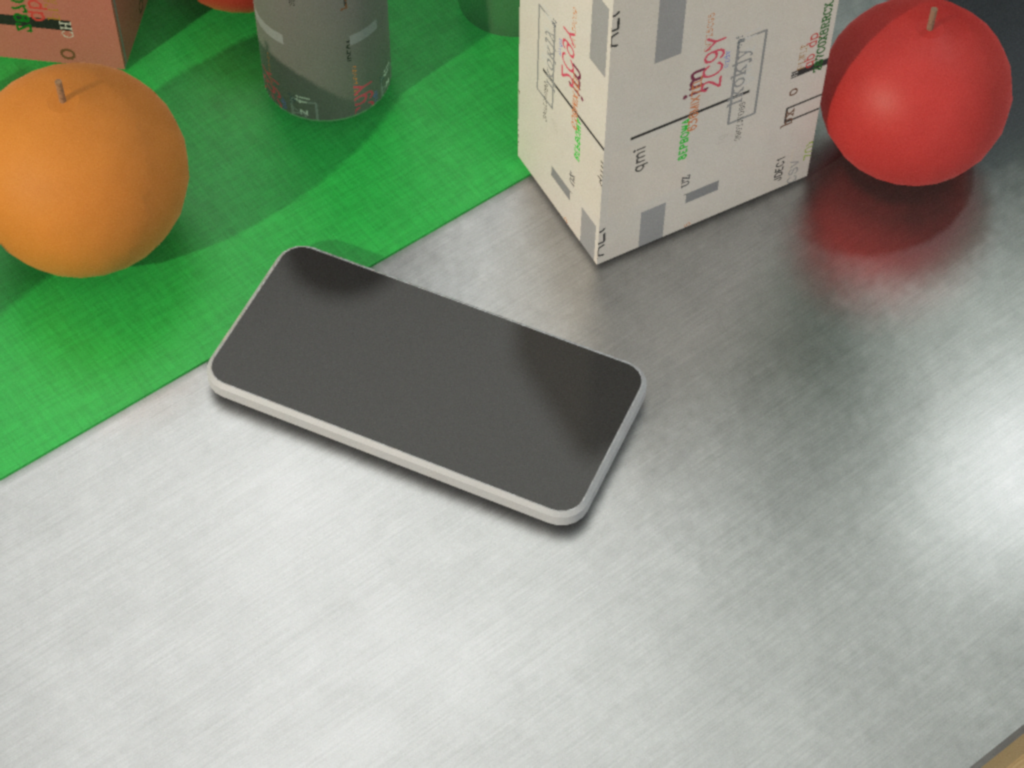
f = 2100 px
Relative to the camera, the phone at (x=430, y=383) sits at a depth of 77.4 centimeters.
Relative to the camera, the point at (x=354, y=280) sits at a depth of 80.2 centimeters.
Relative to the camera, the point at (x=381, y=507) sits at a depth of 75.4 centimeters.
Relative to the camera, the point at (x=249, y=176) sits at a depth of 84.4 centimeters.
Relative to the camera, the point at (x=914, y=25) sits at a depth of 80.1 centimeters.
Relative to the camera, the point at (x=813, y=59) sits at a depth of 78.6 centimeters.
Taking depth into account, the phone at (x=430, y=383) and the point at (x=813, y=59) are 18.8 centimeters apart.
